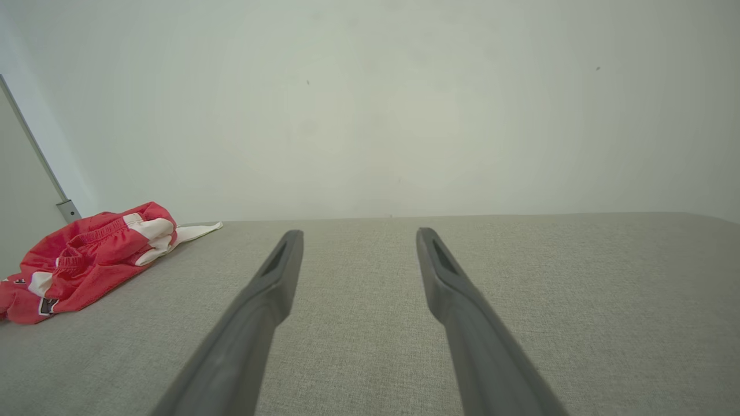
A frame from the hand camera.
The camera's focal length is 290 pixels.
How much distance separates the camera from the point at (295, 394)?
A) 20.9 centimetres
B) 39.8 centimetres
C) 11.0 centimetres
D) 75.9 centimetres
A)
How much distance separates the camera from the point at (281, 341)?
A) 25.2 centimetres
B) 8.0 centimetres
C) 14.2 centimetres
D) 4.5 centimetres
A)
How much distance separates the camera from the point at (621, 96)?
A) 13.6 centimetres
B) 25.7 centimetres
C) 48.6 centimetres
C)
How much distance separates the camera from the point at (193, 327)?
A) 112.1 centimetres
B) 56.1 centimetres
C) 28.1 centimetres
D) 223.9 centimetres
C)
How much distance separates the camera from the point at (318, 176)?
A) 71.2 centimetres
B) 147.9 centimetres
A)
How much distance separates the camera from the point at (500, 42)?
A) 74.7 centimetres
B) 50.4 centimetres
B)
